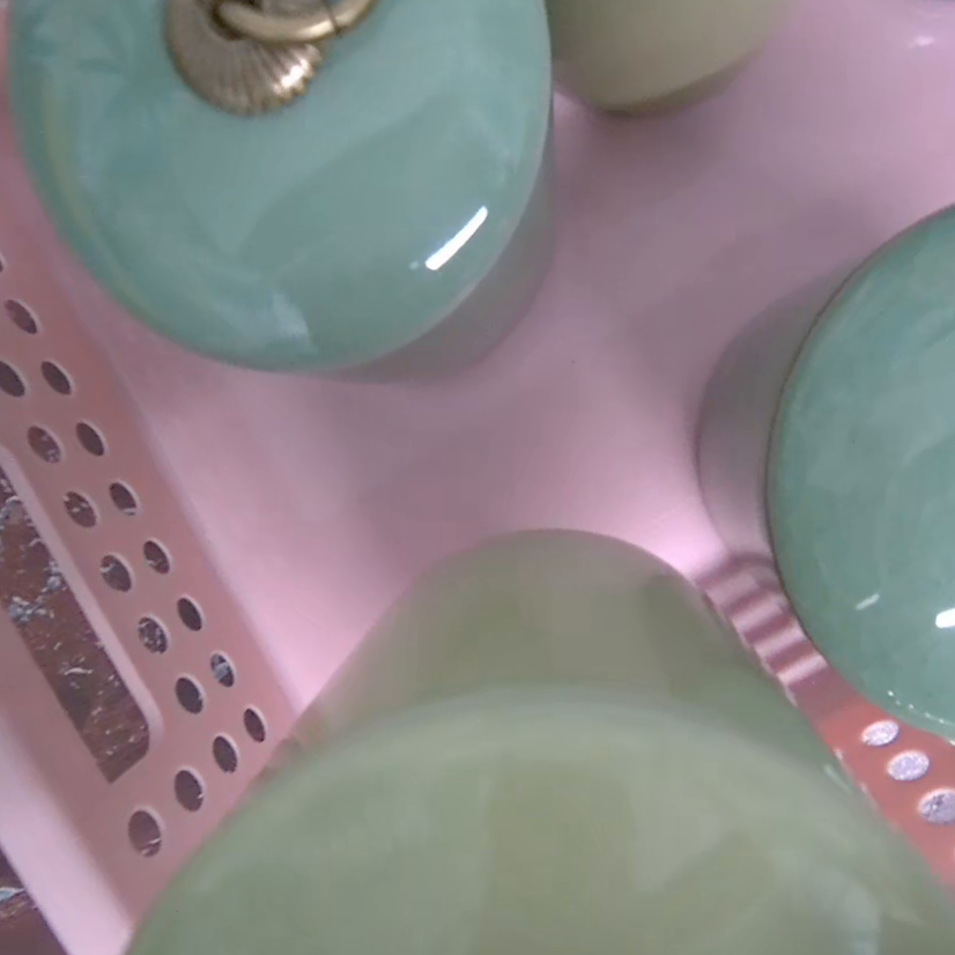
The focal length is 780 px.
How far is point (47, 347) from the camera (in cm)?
18.3
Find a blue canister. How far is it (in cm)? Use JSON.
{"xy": [279, 71], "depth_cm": 10.1}
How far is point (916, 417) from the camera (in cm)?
11.0
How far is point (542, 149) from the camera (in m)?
0.115
